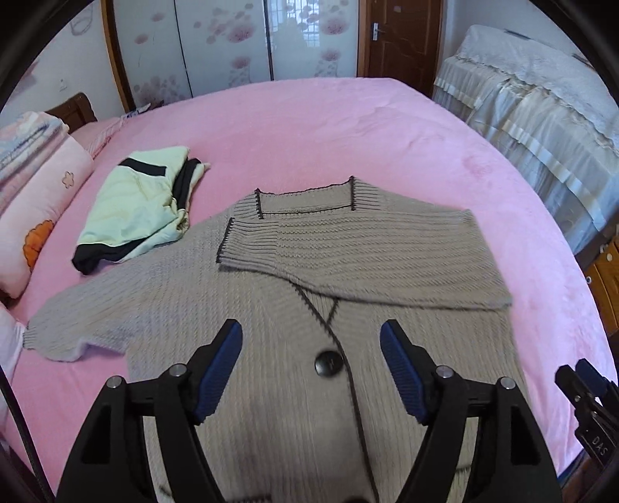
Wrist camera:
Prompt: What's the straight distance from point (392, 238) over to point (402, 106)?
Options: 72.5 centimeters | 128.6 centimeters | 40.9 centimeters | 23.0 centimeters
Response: 72.5 centimeters

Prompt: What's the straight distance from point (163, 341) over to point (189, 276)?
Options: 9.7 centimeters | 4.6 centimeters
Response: 9.7 centimeters

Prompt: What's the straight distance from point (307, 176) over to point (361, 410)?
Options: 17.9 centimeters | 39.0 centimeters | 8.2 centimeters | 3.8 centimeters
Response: 39.0 centimeters

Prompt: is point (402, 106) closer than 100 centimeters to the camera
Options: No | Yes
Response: Yes

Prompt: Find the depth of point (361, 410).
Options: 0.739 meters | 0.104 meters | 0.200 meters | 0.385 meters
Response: 0.200 meters

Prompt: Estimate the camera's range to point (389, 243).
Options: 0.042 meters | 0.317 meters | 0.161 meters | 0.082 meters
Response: 0.317 meters

